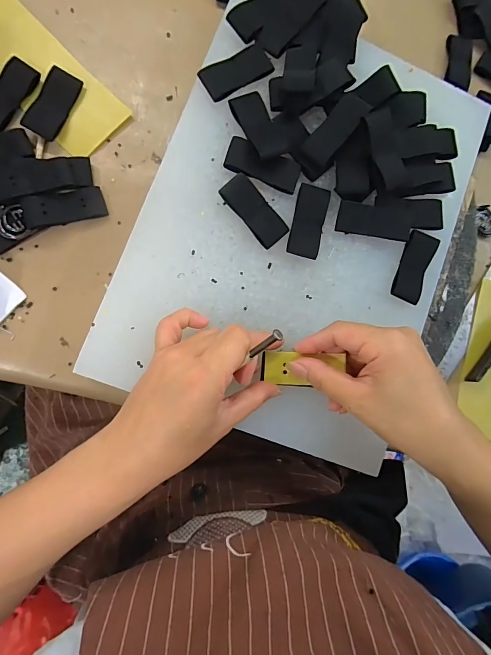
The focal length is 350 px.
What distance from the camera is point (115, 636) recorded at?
0.604 ft

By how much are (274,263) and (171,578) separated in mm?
230

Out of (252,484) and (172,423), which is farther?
(252,484)

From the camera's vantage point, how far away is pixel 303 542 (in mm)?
240

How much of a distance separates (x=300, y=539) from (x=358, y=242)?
9.26 inches

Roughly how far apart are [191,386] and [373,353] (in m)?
0.118

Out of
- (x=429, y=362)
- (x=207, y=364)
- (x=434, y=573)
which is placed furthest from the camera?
(x=434, y=573)

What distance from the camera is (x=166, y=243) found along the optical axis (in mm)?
272

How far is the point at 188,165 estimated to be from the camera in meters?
0.279

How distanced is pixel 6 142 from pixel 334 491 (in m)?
0.444

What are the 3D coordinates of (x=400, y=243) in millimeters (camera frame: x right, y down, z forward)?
(135, -73, 302)

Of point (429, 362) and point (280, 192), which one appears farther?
point (280, 192)

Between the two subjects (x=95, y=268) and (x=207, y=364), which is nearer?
(x=207, y=364)

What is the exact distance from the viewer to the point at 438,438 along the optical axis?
22.0 cm

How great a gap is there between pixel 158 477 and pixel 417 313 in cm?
24.4

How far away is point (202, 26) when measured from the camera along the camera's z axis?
0.323m

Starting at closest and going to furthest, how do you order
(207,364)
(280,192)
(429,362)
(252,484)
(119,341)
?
1. (207,364)
2. (429,362)
3. (119,341)
4. (280,192)
5. (252,484)

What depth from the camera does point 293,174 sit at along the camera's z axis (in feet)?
0.949

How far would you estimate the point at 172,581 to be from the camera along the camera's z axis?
0.214 meters

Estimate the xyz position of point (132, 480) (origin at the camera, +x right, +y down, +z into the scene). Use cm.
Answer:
(-7.1, 9.6, 21.7)

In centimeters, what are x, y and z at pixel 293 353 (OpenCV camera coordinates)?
(3.7, 2.0, 27.3)

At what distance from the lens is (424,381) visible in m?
0.220

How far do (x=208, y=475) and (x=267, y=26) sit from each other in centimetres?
39.9
